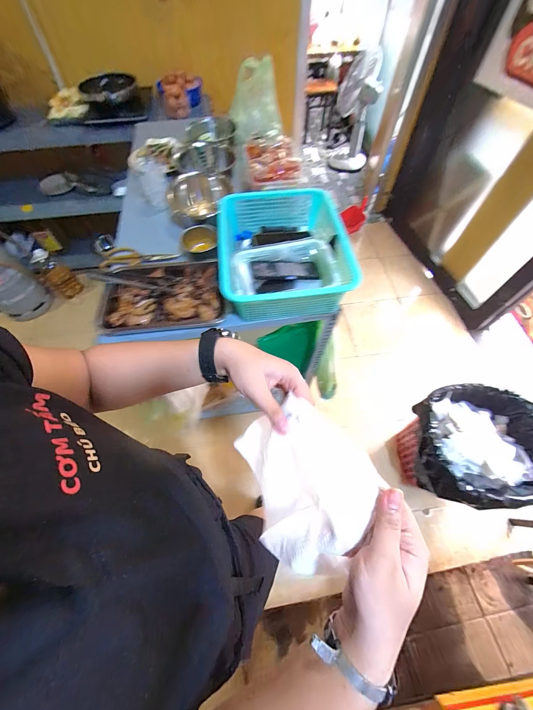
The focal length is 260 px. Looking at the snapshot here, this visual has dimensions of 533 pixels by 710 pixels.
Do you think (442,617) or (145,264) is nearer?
(145,264)

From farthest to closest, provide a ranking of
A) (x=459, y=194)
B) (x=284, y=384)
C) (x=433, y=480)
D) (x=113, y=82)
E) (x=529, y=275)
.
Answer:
(x=459, y=194)
(x=113, y=82)
(x=529, y=275)
(x=433, y=480)
(x=284, y=384)

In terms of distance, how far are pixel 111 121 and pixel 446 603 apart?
2485 millimetres

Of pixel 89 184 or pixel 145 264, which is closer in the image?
pixel 145 264

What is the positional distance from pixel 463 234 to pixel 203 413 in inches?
73.22

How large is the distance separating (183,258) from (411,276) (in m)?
1.923

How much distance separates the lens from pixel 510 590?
3.494ft

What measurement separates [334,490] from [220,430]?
1.144 meters

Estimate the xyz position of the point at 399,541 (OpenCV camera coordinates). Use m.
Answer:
(0.116, 0.163, 0.230)

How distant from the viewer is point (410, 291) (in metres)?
1.908

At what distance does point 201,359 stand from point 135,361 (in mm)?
95

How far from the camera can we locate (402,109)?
196.5 cm

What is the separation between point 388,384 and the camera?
1.482 m

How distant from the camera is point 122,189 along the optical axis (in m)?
1.500

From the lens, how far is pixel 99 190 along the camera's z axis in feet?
5.019

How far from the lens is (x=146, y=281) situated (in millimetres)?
664

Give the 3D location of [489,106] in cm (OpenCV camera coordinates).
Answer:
(123.8, -138.3, 146.9)

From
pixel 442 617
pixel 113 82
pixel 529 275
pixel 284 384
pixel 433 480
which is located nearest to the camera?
pixel 284 384

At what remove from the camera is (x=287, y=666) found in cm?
23.8

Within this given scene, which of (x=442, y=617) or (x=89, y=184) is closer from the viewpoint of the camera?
(x=442, y=617)

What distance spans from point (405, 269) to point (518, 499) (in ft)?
5.582

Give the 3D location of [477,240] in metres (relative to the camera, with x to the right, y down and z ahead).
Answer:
(1.287, -0.699, 1.611)

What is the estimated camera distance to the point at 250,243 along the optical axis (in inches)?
28.86
